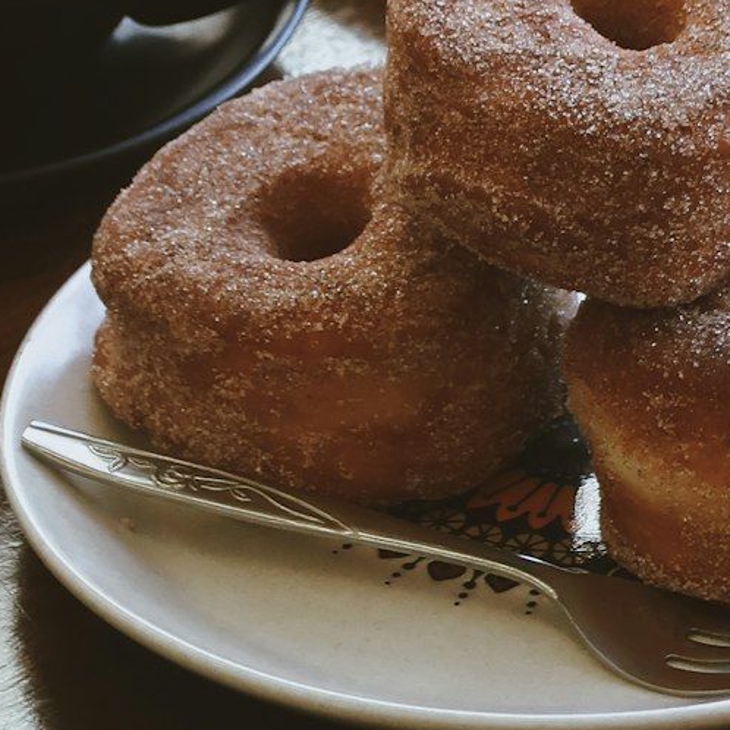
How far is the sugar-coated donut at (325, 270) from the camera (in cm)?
71.7
